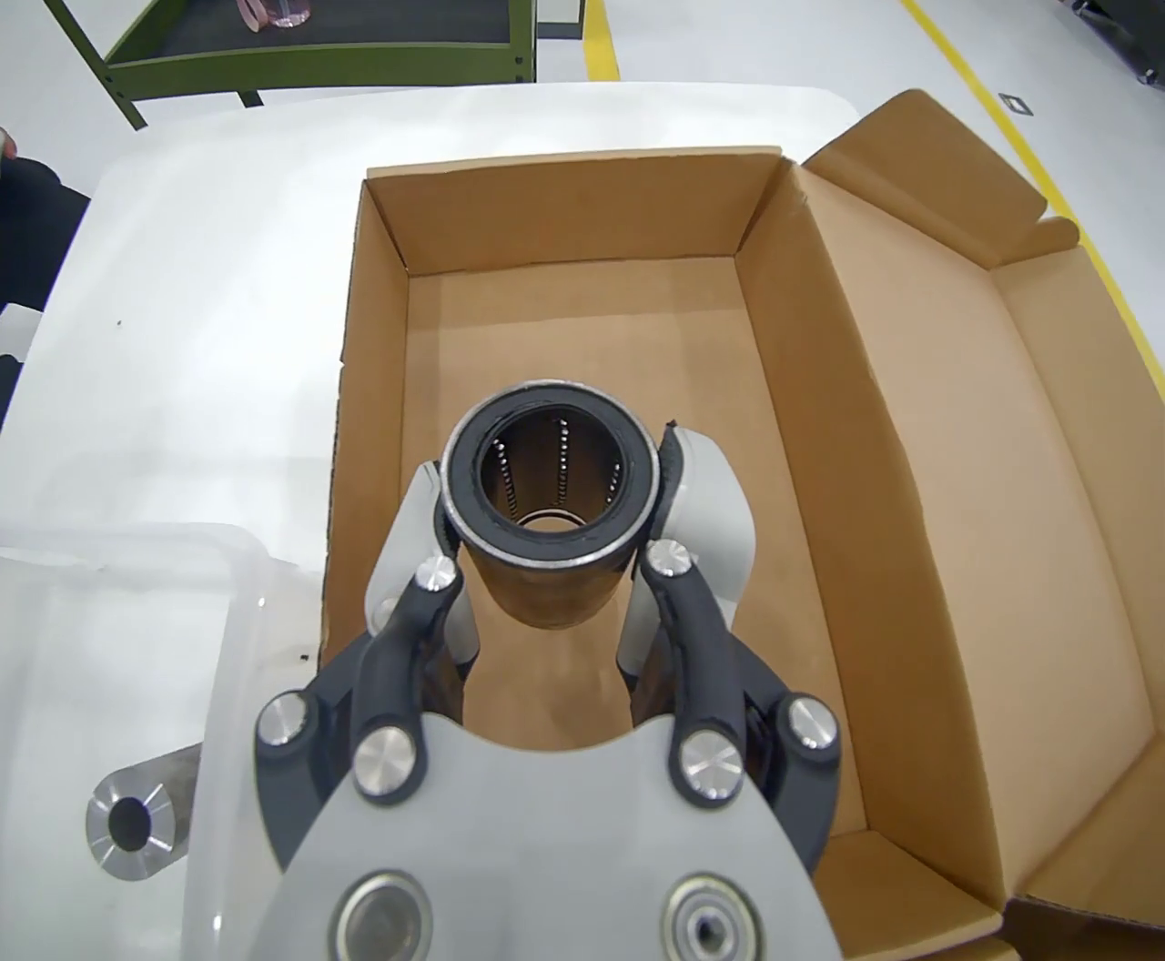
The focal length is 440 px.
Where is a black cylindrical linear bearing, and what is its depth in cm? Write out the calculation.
Position in the image: (550, 545)
Edges: (468, 547), (655, 444)
Span in pixels = √((655 - 468)² + (547 - 444)²) = 213 px
Real span ≈ 5.0 cm
Depth = focal length · real span / span in pixels = 440 · 5.0 / 213 = 10.3 cm
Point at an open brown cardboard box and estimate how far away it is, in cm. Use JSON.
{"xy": [584, 211], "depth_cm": 23.0}
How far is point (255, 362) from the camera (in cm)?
24.7
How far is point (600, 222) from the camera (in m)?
0.24
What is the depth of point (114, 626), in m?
0.20
